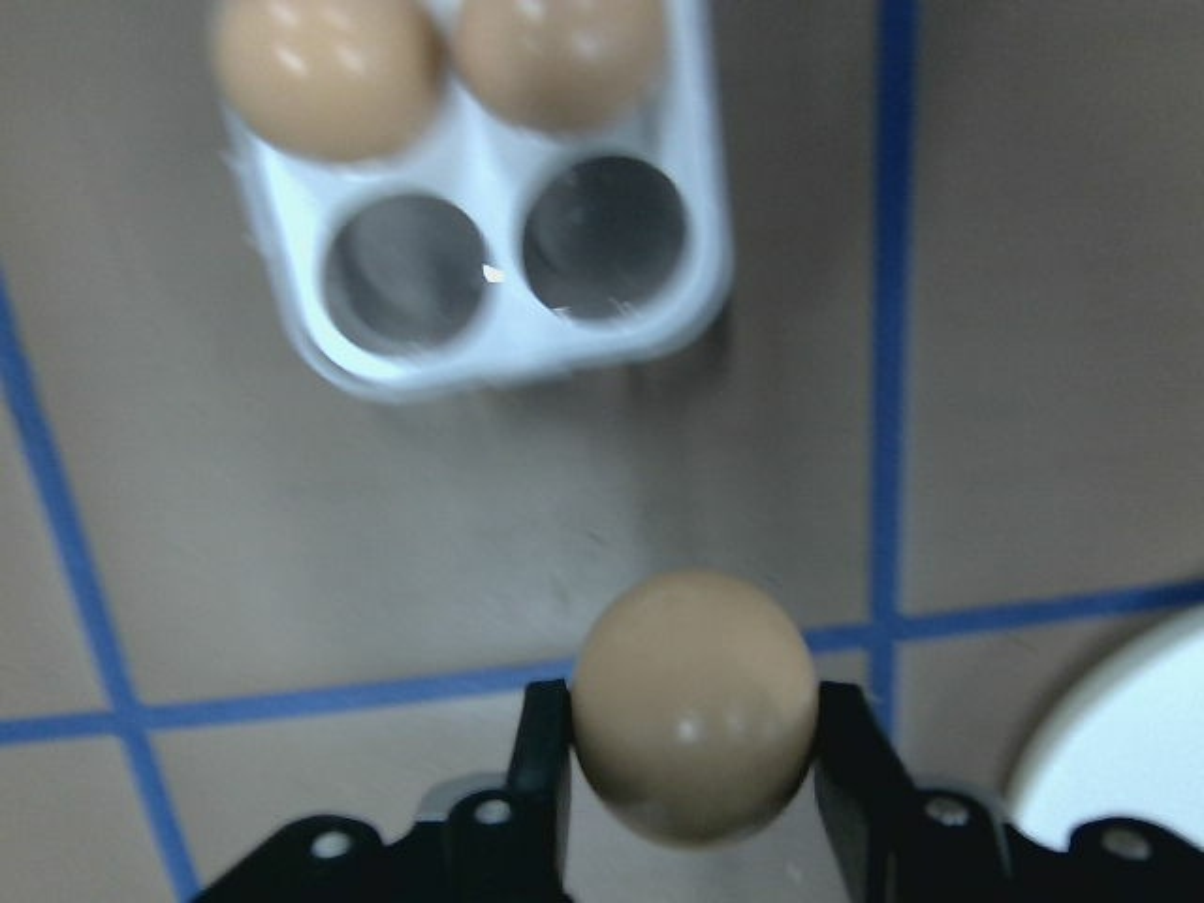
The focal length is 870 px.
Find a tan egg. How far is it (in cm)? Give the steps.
Location: (695, 706)
Edge pixels: (695, 572), (695, 847)
Apparent size = 847 - 572 = 275 px
True size ~ 4.3 cm
Distance = focal length * true size / apparent size = 870 * 4.3 / 275 = 13.6 cm
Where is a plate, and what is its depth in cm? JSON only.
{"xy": [1124, 753], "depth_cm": 30.8}
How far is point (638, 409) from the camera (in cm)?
25.2
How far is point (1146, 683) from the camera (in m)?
0.298
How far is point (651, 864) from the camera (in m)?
0.315
